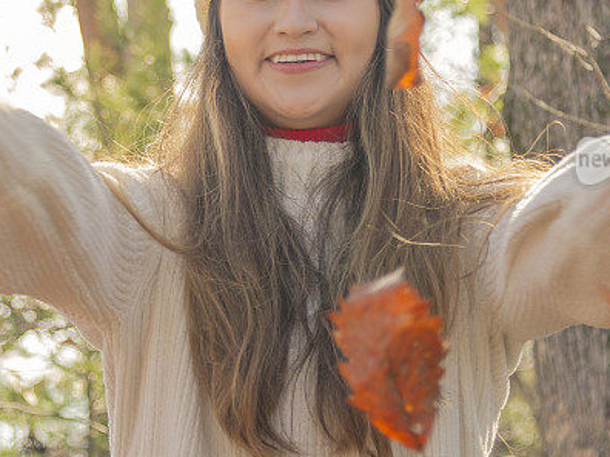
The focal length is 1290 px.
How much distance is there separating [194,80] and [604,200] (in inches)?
40.4

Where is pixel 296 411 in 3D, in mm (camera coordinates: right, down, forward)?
(-14, 290, 2059)

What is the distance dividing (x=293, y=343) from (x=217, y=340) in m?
0.12

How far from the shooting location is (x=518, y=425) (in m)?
7.02

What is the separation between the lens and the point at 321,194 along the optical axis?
2.21 metres

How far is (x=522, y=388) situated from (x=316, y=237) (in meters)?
4.60

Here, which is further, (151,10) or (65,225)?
(151,10)

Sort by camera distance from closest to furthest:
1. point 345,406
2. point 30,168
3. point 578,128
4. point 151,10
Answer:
point 30,168 < point 345,406 < point 578,128 < point 151,10

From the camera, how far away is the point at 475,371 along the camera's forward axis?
7.01 ft

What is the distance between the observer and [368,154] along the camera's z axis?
7.19 feet

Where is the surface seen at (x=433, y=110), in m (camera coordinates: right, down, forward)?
(0.24, -0.22, 2.40)

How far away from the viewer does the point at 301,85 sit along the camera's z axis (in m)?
2.20

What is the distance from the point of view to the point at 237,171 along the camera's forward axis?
85.6 inches

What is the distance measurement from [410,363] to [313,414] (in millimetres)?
631

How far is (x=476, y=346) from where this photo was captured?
83.8 inches

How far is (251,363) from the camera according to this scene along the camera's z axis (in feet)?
6.63

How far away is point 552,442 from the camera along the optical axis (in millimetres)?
3688

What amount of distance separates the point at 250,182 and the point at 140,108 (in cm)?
227

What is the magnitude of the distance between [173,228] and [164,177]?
14 cm

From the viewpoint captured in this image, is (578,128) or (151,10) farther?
(151,10)

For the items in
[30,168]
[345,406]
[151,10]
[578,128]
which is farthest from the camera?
[151,10]

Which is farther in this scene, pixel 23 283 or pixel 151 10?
pixel 151 10

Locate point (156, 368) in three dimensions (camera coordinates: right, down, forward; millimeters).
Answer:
(-240, 226, 2094)
